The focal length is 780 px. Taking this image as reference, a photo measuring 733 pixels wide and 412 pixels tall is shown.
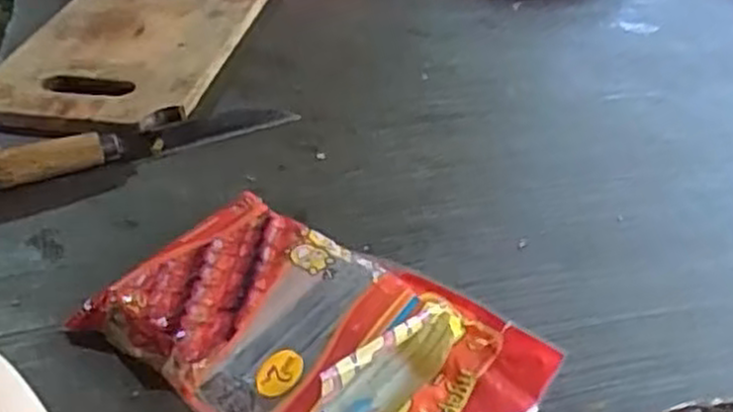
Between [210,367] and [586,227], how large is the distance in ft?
0.854

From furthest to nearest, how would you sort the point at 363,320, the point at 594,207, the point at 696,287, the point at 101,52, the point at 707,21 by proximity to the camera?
the point at 707,21, the point at 101,52, the point at 594,207, the point at 696,287, the point at 363,320

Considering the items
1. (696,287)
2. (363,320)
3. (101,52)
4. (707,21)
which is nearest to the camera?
(363,320)

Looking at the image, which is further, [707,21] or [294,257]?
[707,21]

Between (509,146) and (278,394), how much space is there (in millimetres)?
286

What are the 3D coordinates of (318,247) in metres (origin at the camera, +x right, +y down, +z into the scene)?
(-0.029, 0.025, 0.464)

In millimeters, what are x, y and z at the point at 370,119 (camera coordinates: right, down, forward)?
(3, -68, 606)

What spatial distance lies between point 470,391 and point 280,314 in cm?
11.1

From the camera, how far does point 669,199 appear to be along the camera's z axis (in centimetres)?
53.2

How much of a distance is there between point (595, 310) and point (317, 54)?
1.266 feet

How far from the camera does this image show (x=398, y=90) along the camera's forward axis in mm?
643

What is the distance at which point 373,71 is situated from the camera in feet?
2.269

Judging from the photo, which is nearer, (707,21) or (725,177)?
(725,177)

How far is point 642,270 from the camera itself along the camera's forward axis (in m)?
0.484

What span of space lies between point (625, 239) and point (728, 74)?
0.265 m

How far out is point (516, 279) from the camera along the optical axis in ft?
1.591

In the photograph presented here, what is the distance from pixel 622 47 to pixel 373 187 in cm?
31.2

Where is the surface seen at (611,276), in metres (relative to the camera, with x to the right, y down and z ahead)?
(0.154, 0.044, 0.483)

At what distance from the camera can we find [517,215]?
52.7 cm

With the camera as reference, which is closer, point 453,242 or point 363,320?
point 363,320

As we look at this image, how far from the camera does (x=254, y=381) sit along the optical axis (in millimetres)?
393

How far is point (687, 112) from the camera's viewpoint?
627mm

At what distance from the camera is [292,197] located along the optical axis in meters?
0.557
